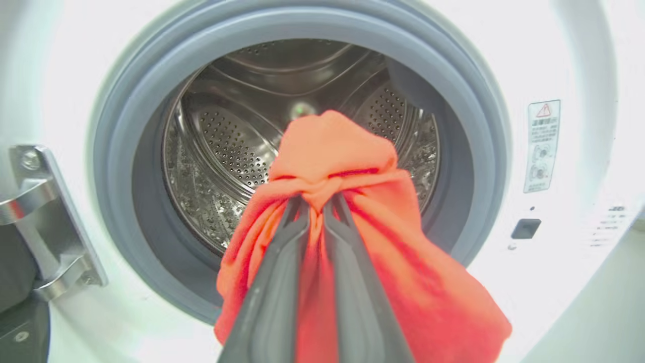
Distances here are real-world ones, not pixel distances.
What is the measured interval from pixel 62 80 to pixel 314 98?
428 millimetres

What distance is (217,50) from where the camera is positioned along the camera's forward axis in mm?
149

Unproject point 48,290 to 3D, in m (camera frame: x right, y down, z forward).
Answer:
(-0.221, 0.094, 0.186)

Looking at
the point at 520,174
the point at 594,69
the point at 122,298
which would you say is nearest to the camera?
the point at 594,69

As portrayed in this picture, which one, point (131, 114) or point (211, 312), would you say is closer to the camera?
point (131, 114)

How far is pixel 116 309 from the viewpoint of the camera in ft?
0.819

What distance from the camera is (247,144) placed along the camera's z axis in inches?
23.34

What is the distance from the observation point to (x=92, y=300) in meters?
0.239

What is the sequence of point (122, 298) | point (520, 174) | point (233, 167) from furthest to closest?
point (233, 167), point (122, 298), point (520, 174)

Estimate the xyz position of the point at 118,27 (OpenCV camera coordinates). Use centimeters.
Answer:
(-12.0, -8.7, 14.0)

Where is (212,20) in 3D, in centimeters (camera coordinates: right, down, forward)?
(-6.3, -9.0, 14.1)

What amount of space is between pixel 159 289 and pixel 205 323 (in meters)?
0.067

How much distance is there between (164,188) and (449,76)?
29.0 centimetres

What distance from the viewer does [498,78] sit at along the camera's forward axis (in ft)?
0.535

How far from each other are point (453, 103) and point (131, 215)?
262 mm

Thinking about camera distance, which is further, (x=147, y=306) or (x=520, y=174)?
(x=147, y=306)

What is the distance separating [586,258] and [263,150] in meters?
0.558

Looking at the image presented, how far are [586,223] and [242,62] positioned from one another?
1.824ft

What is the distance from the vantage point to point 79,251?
0.688 ft

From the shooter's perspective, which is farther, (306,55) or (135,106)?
(306,55)

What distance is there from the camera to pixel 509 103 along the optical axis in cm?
17.2

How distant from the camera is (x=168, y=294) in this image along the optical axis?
0.789ft

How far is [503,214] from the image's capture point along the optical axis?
0.219 metres
